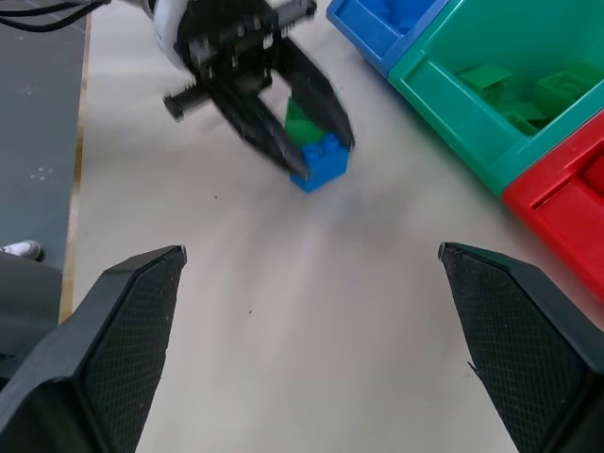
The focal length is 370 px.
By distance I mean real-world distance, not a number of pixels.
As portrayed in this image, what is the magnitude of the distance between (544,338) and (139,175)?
0.236 metres

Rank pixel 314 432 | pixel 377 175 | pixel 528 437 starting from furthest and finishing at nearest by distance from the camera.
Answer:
pixel 377 175, pixel 314 432, pixel 528 437

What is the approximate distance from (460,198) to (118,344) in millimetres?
210

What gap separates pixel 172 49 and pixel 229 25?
0.033 metres

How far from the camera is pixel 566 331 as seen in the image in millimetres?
60

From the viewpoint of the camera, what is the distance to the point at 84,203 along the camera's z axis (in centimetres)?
21.8

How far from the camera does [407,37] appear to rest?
26.1 cm

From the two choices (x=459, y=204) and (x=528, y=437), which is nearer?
(x=528, y=437)

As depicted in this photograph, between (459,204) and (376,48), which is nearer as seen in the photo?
(459,204)

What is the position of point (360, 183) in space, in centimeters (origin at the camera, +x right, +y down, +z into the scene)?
(4.0, -2.6, 23.5)

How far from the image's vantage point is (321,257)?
0.200 m

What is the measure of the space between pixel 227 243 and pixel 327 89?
0.348 ft

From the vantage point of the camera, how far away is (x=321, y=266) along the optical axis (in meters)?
0.197

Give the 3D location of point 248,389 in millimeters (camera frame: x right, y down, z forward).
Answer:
(-20, 69, 156)

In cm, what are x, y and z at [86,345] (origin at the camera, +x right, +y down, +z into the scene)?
(-3.3, 1.9, 5.7)

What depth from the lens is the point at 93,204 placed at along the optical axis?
0.219 metres

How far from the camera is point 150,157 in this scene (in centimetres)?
25.5

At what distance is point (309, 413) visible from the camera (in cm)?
14.8

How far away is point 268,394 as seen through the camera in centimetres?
15.4

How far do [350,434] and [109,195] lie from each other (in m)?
0.186

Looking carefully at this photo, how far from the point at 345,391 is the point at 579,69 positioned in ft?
0.985

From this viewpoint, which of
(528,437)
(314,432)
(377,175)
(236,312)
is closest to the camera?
(528,437)
